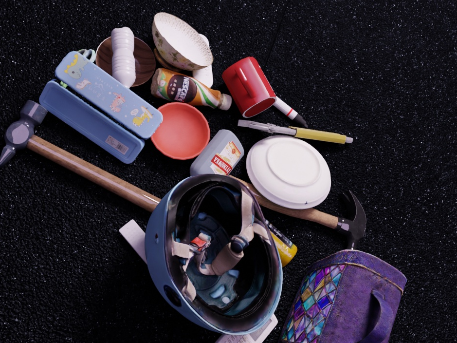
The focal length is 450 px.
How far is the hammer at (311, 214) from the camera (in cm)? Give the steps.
Edges: (234, 177), (360, 239)
Actual span across the view ≈ 28.6 cm
Apparent span = √((360 − 234)² + (239 − 177)²) = 140 px
Depth = focal length × actual span ÷ apparent span = 450 × 28.6 ÷ 140 = 91.9 cm
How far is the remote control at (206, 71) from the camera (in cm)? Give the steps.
Edges: (200, 33), (206, 86)
Actual span across the view ≈ 11.5 cm
Apparent span = √((206 − 200)² + (86 − 33)²) = 53 px
Depth = focal length × actual span ÷ apparent span = 450 × 11.5 ÷ 53 = 97.6 cm
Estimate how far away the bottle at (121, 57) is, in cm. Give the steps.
Edges: (125, 26), (126, 87)
Actual span across the view ≈ 11.7 cm
Apparent span = √((126 − 125)² + (87 − 26)²) = 61 px
Depth = focal length × actual span ÷ apparent span = 450 × 11.7 ÷ 61 = 86.3 cm
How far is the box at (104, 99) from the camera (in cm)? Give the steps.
Edges: (55, 69), (150, 137)
Actual span across the view ≈ 21.4 cm
Apparent span = √((150 − 55)² + (137 − 69)²) = 117 px
Depth = focal length × actual span ÷ apparent span = 450 × 21.4 ÷ 117 = 82.3 cm
